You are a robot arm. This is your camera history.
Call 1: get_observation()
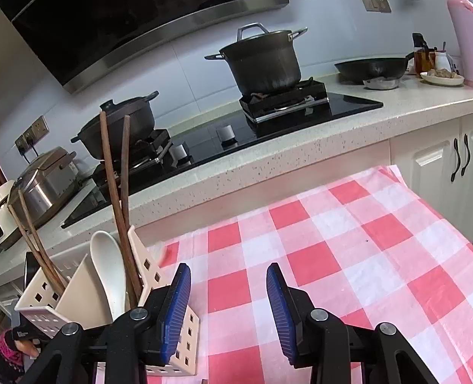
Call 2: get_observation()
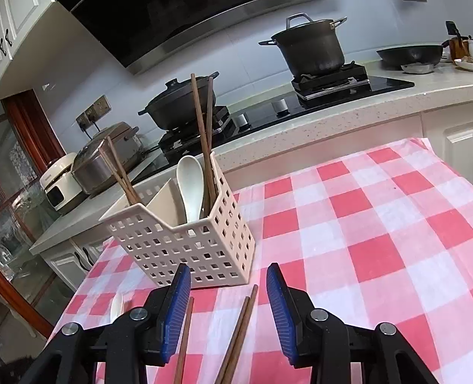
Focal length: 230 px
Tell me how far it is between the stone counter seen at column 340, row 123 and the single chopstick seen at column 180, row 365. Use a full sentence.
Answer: In the real scene, the stone counter seen at column 340, row 123 and the single chopstick seen at column 180, row 365 are separated by 45.7cm, point to point.
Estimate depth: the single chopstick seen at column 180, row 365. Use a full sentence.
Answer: The estimated depth of the single chopstick seen at column 180, row 365 from the camera is 19.5cm.
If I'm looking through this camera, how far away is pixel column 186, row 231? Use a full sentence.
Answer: In this image, the depth of pixel column 186, row 231 is roughly 23.9cm.
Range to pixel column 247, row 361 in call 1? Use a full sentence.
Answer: The photo places pixel column 247, row 361 in call 1 at a depth of 18.4cm.
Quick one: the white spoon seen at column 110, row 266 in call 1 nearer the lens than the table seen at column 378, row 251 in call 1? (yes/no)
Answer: Yes.
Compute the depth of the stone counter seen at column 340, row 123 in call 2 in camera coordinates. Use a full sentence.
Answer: The estimated depth of the stone counter seen at column 340, row 123 in call 2 from the camera is 40.2cm.
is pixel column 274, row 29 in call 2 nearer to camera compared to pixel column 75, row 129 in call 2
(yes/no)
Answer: Yes.
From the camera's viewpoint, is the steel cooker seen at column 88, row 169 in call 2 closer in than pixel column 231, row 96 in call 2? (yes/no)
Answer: Yes.
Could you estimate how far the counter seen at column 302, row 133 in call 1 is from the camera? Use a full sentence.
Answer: The camera is separated from the counter seen at column 302, row 133 in call 1 by 39.5cm.
